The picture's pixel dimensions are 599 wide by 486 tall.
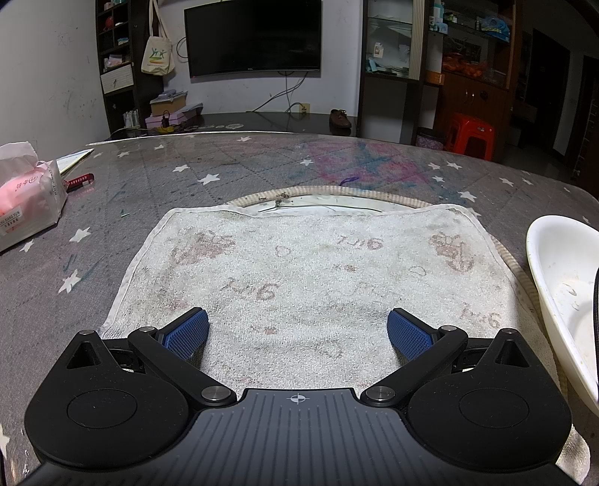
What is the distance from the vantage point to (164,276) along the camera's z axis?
179mm

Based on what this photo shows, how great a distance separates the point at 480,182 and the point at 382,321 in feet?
0.934

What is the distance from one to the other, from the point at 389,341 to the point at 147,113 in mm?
2398

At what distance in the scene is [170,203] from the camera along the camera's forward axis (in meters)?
0.254

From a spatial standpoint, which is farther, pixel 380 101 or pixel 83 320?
pixel 380 101

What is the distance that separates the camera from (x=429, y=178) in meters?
0.308

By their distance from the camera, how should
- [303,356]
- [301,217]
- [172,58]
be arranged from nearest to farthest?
[303,356], [301,217], [172,58]

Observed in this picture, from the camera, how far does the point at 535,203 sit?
0.283 meters

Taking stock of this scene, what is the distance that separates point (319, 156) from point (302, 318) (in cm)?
24.7

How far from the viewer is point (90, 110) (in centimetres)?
154.5

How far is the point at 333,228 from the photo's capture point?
226 millimetres

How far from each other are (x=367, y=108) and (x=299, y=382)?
81.41 inches

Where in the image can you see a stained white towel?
(307,269)

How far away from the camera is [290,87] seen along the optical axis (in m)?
1.907

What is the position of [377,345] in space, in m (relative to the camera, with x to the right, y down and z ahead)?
(0.044, 0.056, 0.143)

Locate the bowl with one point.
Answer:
[562, 299]

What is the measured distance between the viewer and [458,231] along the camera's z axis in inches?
8.60

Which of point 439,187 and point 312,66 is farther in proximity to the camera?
point 312,66

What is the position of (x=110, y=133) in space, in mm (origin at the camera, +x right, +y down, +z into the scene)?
(-1630, -961, 1885)
